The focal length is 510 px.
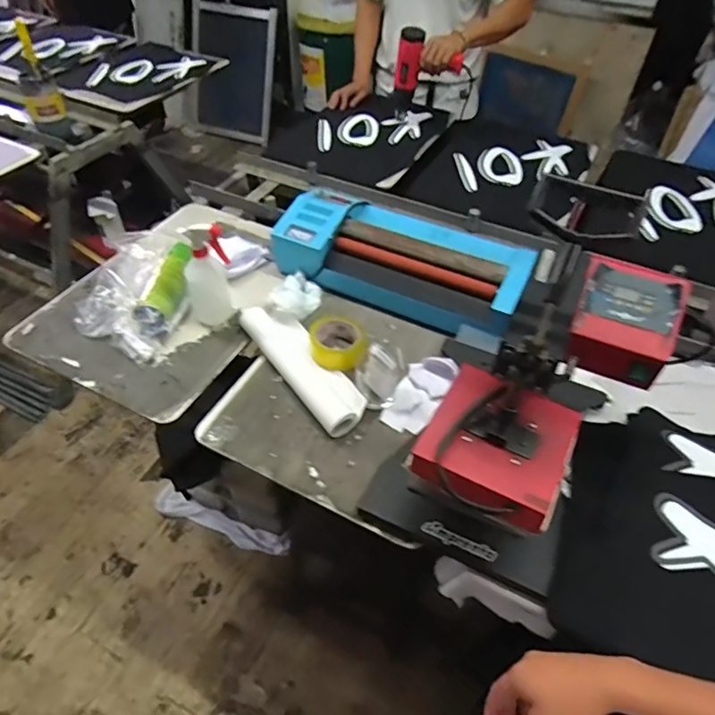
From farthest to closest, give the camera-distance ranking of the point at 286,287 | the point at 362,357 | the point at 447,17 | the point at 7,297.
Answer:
the point at 7,297 > the point at 447,17 > the point at 286,287 > the point at 362,357

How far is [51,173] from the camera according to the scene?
57.10 inches

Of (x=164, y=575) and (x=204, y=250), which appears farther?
(x=164, y=575)

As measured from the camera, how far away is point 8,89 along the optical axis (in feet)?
5.746

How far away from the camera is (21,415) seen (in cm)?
175.0

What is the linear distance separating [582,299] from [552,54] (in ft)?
6.641

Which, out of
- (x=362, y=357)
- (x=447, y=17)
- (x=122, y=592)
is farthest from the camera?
(x=447, y=17)

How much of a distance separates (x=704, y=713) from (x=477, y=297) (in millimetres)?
667

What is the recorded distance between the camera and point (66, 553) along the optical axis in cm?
147.0

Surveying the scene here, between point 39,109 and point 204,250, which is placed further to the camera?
point 39,109

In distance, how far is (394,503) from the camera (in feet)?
2.387

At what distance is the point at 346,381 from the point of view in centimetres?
89.6

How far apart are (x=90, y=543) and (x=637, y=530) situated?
143.3cm

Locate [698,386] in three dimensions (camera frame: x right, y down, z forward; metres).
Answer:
(0.615, 0.052, 0.925)

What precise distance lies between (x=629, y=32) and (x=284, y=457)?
2.290 m

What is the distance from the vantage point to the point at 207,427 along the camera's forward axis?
0.842m

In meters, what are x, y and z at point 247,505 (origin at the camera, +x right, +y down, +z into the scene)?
(-0.313, 0.420, 1.457)

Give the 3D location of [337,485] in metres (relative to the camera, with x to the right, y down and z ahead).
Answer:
(-0.031, 0.195, 0.782)

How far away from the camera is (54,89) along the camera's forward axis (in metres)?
1.416

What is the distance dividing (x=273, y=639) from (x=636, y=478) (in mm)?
1000

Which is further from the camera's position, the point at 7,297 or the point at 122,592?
the point at 7,297

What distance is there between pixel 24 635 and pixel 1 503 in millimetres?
420

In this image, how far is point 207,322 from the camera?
39.30 inches
